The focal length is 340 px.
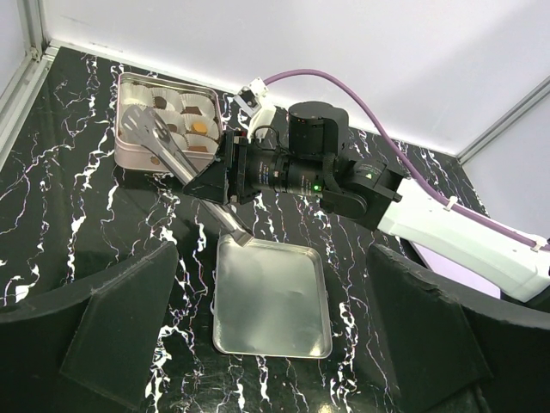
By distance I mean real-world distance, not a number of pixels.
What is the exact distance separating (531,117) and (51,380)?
1177mm

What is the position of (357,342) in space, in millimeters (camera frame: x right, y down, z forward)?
(133, 215, 541)

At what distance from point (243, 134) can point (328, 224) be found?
297 mm

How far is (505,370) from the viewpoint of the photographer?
2.45 inches

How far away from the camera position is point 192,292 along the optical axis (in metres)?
0.482

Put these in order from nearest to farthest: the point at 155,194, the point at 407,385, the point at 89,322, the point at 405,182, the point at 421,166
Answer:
1. the point at 89,322
2. the point at 407,385
3. the point at 405,182
4. the point at 155,194
5. the point at 421,166

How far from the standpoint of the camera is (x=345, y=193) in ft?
1.303

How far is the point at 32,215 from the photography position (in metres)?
0.453

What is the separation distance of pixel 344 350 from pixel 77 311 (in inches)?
20.20

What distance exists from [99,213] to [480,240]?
505mm

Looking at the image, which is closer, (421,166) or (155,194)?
(155,194)

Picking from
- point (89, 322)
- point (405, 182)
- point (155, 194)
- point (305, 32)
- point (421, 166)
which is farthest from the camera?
point (421, 166)

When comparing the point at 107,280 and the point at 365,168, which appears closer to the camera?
the point at 107,280

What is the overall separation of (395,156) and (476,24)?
343 mm

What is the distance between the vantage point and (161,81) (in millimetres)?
634

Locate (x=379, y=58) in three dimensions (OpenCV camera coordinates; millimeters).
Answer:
(244, -357, 788)

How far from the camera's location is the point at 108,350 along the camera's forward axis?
0.089m

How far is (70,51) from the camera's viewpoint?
660 mm

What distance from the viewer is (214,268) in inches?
20.30

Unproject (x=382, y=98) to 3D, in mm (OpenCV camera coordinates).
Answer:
(283, -295, 885)

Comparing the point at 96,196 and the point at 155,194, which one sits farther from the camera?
the point at 155,194

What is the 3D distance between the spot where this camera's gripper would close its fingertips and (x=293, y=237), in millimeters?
465

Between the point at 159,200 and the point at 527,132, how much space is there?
994 millimetres

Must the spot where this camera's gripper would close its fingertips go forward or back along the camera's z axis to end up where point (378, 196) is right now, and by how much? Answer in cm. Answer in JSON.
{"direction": "forward", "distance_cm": 23.8}

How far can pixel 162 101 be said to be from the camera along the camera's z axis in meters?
0.645

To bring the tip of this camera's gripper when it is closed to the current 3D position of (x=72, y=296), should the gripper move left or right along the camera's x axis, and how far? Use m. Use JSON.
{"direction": "left", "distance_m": 0.049}

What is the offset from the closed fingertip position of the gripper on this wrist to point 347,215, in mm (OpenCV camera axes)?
(88, -12, 256)
